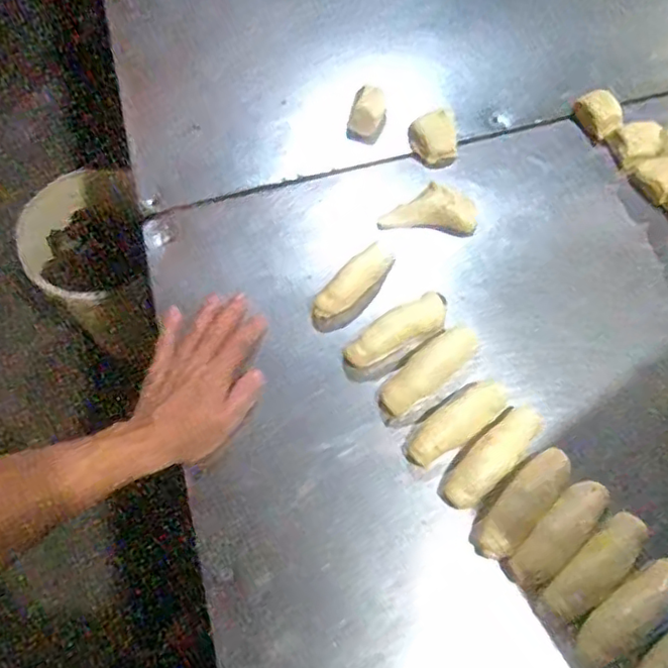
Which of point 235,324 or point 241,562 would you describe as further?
point 235,324

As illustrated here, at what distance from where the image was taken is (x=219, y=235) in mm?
634

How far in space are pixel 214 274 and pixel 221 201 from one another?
0.311 ft

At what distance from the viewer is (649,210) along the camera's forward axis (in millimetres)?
628

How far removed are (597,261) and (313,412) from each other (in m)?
0.325

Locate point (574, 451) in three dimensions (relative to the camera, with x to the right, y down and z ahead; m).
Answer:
(0.206, 0.101, 0.527)

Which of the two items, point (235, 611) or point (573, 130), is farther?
point (573, 130)

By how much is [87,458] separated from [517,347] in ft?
1.260

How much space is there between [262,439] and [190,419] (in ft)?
0.211

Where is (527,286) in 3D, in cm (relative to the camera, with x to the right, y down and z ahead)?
(19.1, -4.7, 60.7)

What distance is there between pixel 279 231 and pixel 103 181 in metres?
0.842

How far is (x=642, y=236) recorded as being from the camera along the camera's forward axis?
2.038 feet

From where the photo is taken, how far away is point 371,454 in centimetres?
53.2

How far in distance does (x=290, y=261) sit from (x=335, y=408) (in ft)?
0.523

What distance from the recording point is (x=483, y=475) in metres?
0.496

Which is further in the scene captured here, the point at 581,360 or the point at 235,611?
the point at 581,360

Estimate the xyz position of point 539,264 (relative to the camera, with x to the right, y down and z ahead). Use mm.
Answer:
(206, -69, 617)

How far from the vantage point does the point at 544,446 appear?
20.62 inches

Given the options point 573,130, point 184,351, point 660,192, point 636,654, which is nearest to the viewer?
point 636,654

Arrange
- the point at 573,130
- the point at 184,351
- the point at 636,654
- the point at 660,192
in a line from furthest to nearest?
the point at 573,130, the point at 660,192, the point at 184,351, the point at 636,654

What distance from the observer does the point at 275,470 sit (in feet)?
1.727

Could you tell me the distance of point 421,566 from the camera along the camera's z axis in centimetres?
49.2

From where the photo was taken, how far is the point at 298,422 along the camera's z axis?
1.779 feet
